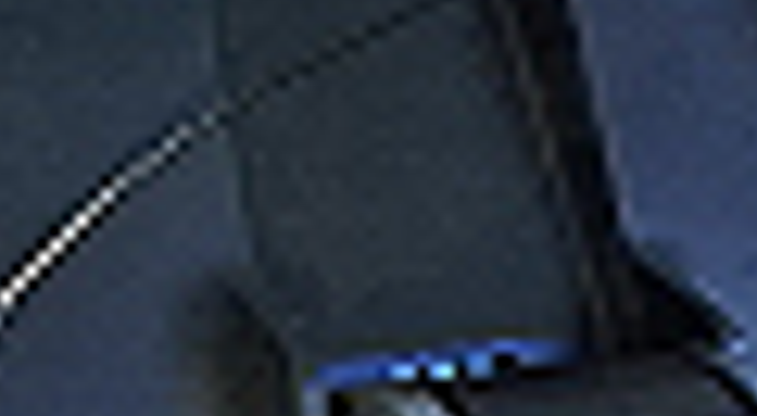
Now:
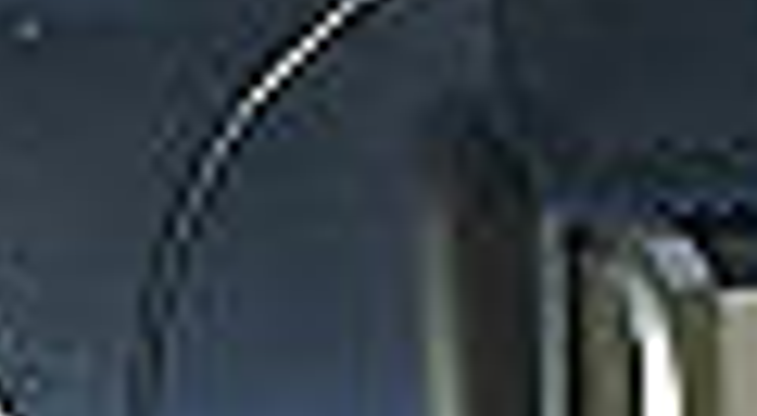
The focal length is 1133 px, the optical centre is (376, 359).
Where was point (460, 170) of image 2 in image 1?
[220, 350]
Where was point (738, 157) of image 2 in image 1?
[486, 311]
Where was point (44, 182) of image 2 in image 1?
out of view
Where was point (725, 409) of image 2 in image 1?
out of view
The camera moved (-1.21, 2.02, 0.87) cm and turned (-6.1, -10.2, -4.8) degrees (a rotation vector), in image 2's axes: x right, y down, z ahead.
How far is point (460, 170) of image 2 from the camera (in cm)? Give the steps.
In image 1: (220, 350)
Lens distortion: small
With the camera's turn undone = (220, 350) rotated by (6.1, 10.2, 4.8) degrees = (429, 225)
Disparity in y = 225 − 170 = 55 px
Pixels from centre = 225 − 359 = -134 px
Depth = (focal length × move down − pixels from centre × move ahead) / disparity = (1133 × 2.02 − (-134) × 0.87) / 55 = (2288.66 − (-116.58)) / 55 = 2405.24 / 55 = 43.7 cm
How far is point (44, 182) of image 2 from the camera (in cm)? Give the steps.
In image 1: out of view, so can't triangulate
Depth ≈ 39.0 cm
